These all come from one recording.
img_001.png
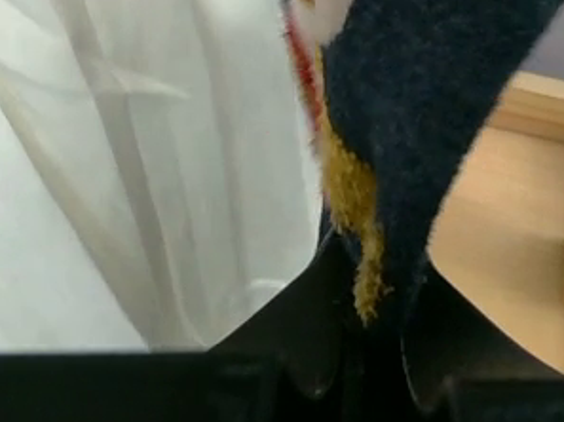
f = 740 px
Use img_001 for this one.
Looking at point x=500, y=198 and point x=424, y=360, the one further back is point x=500, y=198.
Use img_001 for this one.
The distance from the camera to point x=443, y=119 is 6.7 centimetres.
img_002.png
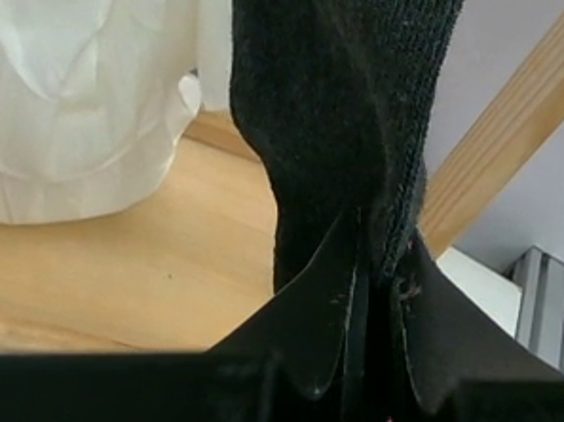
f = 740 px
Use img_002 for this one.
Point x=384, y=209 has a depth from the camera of 12.1 centimetres.
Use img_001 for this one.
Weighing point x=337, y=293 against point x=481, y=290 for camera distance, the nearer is point x=337, y=293.
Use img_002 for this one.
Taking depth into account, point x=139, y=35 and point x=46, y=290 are 17.4 centimetres apart.
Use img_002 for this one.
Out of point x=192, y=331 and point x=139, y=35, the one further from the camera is point x=192, y=331.
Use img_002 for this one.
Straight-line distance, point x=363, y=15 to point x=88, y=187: 36.2 centimetres.
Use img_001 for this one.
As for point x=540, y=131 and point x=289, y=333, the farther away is point x=540, y=131.
